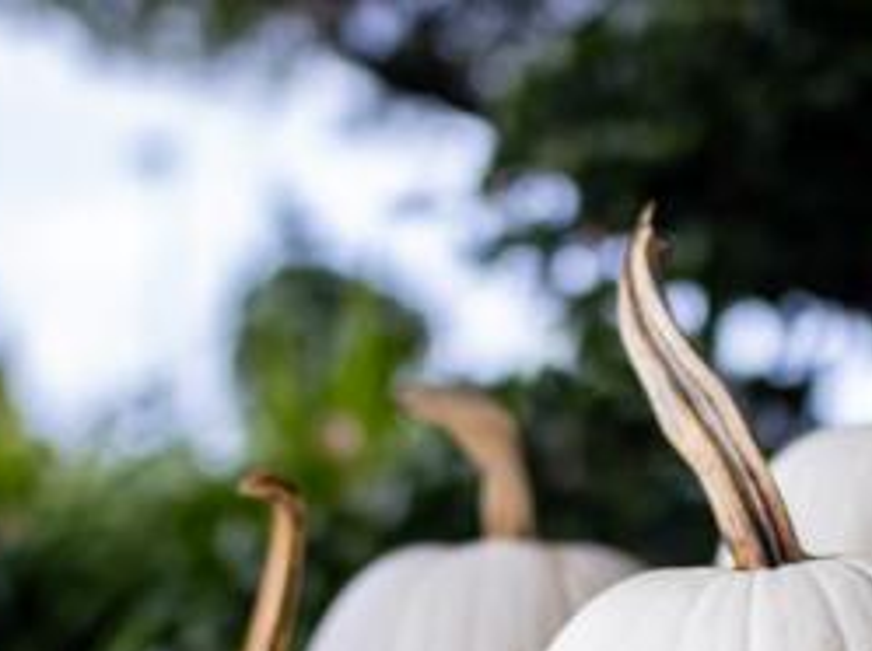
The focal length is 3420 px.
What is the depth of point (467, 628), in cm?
161.2
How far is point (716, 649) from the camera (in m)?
1.165
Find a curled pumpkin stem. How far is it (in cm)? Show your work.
Pixel: (702, 414)
Endpoints: (625, 246), (775, 565)
Apparent span = √((775 - 625)² + (565 - 246)²) = 353 px
Real span ≈ 12.6 cm
Distance from the camera = focal length · real span / apparent span = 3420 · 12.6 / 353 = 122.1 cm
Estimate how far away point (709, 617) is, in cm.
117.5
